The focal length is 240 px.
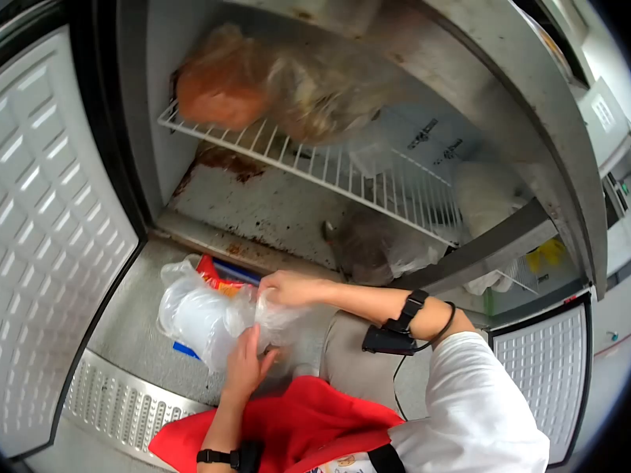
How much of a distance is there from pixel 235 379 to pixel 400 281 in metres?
0.464

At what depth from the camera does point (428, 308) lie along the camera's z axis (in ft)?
0.989

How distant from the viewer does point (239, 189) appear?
0.639 metres

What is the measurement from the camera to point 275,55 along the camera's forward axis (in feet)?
0.926

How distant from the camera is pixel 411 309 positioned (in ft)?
1.014

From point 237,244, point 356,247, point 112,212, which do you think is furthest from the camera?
point 356,247

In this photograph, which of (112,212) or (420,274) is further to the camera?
(420,274)

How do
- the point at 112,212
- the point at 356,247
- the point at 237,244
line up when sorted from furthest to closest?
the point at 356,247 → the point at 237,244 → the point at 112,212

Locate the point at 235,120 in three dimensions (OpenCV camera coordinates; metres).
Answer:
(-0.118, -0.175, 0.321)

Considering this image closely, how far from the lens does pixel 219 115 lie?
30.3 cm

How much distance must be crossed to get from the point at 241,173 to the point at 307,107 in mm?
384

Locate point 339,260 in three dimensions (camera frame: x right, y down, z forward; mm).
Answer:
(66, 66, 664)

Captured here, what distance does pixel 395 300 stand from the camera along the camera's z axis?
0.324 metres

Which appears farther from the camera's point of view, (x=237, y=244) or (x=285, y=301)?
(x=237, y=244)

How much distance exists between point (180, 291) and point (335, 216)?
483mm

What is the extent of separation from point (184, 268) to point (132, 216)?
191 millimetres

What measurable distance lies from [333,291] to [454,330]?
18.9 centimetres

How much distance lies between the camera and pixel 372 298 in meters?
0.340

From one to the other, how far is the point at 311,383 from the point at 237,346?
0.588ft

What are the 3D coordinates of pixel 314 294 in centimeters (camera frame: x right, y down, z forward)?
(0.0, 8.9, 36.6)

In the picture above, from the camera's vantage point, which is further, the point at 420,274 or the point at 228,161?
the point at 228,161

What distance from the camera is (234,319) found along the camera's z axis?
1.467 ft

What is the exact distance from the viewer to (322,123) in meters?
0.354
